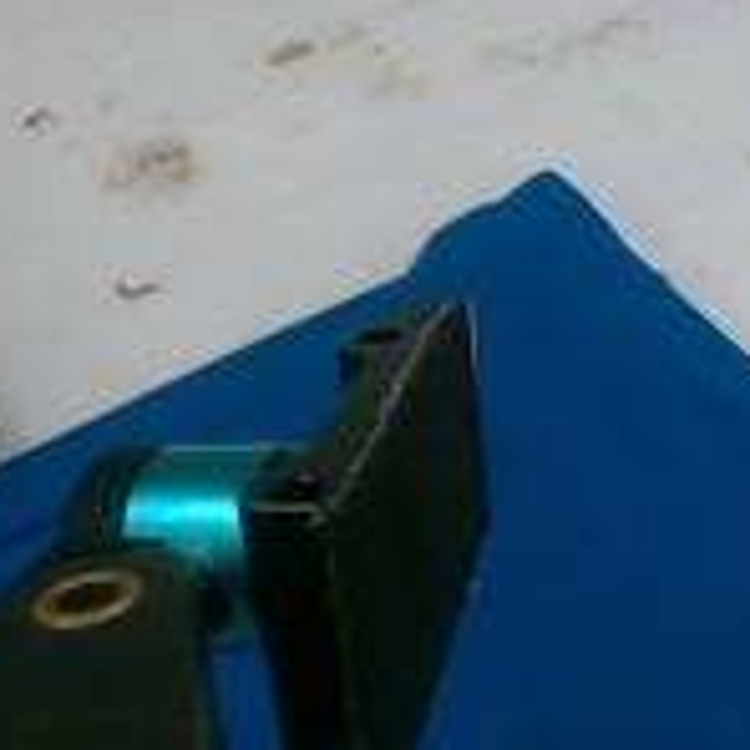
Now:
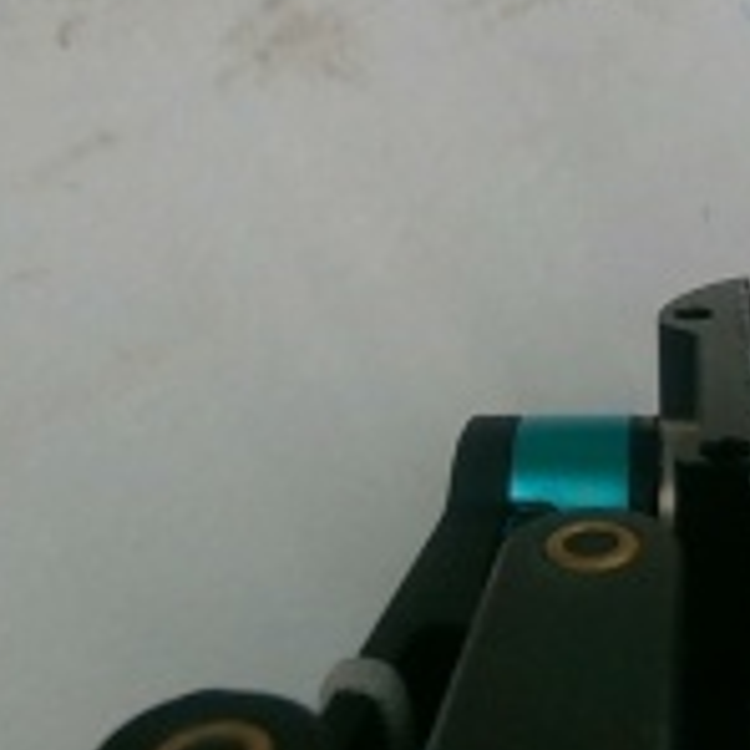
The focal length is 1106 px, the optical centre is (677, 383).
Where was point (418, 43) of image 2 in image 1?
[451, 85]
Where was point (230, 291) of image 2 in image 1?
[365, 166]
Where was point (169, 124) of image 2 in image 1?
[341, 114]
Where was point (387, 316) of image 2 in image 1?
[431, 173]
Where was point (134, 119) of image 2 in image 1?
[325, 113]
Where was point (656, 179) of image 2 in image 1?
[551, 128]
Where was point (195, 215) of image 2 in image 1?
[351, 143]
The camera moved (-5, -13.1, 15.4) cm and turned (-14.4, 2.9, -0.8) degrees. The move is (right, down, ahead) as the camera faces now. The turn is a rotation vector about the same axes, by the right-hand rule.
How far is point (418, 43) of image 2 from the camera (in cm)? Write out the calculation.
Same point in image 1: (451, 85)
Lens distortion: small
Corrected for the turn = (451, 85) rotated by (14.4, -2.9, 0.8) degrees = (370, -253)
Disparity in y = -253 - 43 = -296 px
Pixels from centre = -253 - 383 = -636 px
Depth = (focal length × move down - pixels from centre × move ahead) / disparity = (1106 × (-13.1) - (-636) × 15.4) / (-296) = (-14488.6 - (-9794.4)) / (-296) = -4694.2 / (-296) = 15.9 cm
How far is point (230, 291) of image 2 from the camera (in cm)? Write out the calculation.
Same point in image 1: (365, 166)
Lens distortion: small
Corrected for the turn = (365, 166) rotated by (14.4, -2.9, 0.8) degrees = (278, -157)
Disparity in y = -157 - 291 = -448 px
Pixels from centre = -157 - 383 = -540 px
Depth = (focal length × move down - pixels from centre × move ahead) / disparity = (1106 × (-13.1) - (-540) × 15.4) / (-448) = (-14488.6 - (-8316)) / (-448) = -6172.6 / (-448) = 13.8 cm
